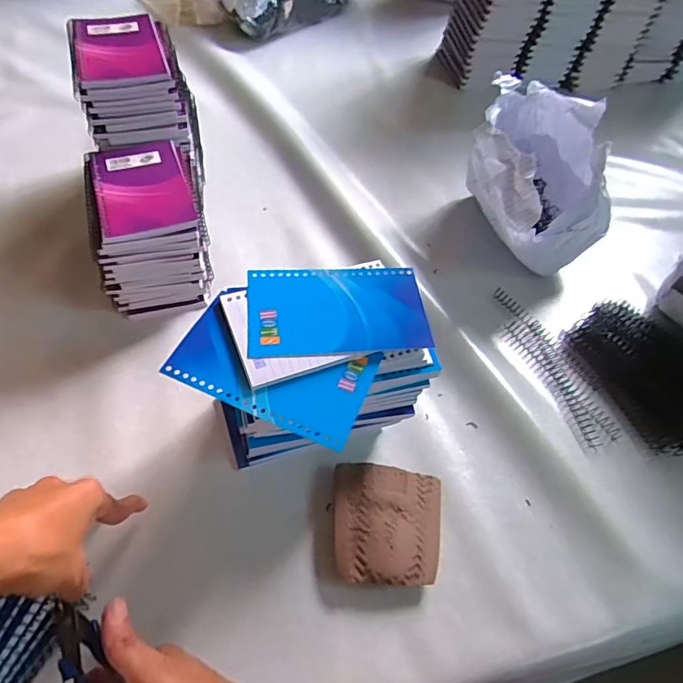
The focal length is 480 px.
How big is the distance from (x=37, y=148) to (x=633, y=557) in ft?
2.695

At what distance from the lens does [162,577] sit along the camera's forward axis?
0.364m

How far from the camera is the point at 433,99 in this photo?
80.5 cm

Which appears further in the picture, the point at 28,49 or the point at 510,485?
the point at 28,49

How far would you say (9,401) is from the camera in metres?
0.449

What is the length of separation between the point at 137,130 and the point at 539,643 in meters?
0.588

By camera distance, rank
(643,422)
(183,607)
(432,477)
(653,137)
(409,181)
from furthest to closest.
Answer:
(653,137) → (409,181) → (643,422) → (432,477) → (183,607)

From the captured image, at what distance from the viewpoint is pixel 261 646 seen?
0.347m

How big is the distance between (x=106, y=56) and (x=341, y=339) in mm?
391

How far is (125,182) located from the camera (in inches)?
18.17

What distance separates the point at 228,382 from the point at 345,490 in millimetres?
149

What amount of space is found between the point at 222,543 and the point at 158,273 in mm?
255

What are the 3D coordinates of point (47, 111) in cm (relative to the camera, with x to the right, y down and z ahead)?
(-42.2, -33.0, 69.5)

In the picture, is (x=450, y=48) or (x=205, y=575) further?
(x=450, y=48)

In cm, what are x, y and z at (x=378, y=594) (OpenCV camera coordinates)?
(2.8, 19.7, 37.6)

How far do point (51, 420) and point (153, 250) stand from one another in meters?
0.181

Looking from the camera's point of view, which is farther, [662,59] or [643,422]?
[662,59]

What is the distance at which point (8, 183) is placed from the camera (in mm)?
611

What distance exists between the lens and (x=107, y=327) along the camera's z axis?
1.636 ft

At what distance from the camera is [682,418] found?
47.5 centimetres

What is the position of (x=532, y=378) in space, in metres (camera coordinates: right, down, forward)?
(0.196, 0.038, 0.500)

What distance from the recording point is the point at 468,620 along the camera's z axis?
370 millimetres

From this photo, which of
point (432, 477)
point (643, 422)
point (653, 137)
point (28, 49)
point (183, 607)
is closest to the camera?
point (183, 607)
